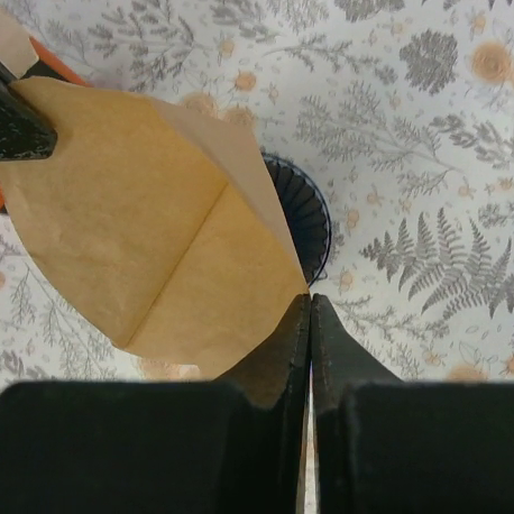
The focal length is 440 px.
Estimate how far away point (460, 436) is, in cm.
3.1
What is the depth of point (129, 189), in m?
0.157
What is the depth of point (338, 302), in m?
0.416
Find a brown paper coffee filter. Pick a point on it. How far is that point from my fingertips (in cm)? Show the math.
Where the fingertips would meet: at (308, 306), depth ≈ 14.9 cm
Brown paper coffee filter: at (150, 221), depth ≈ 16.4 cm
Forward = object depth - fingertip depth = 16.4 - 14.9 = 1.5 cm
Right of the fingertips ≈ -5.9 cm
Down from the fingertips ≈ -3.0 cm
Straight-line distance = sqrt(forward^2 + right^2 + down^2) = sqrt(1.5^2 + (-5.9)^2 + (-3.0)^2) = 6.8 cm
